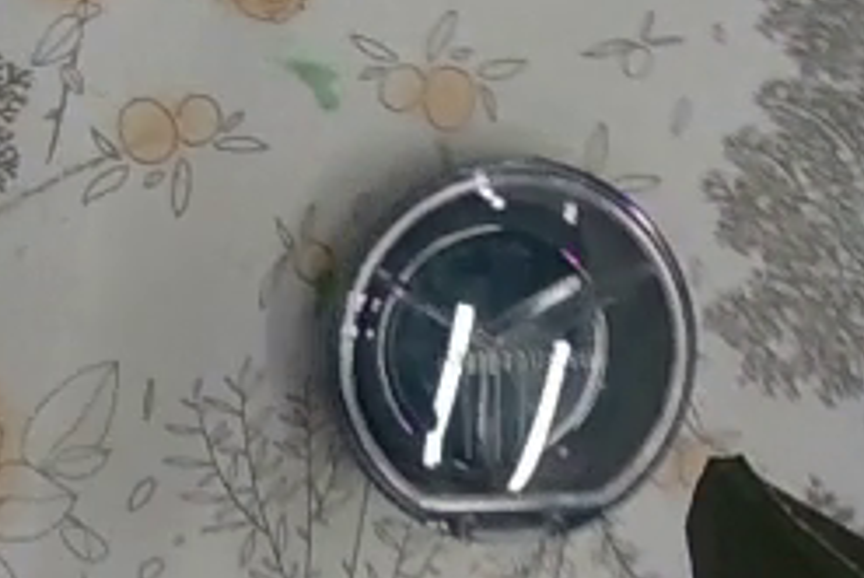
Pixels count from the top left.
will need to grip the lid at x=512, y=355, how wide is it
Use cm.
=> 7.0
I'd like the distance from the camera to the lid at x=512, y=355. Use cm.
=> 26.7
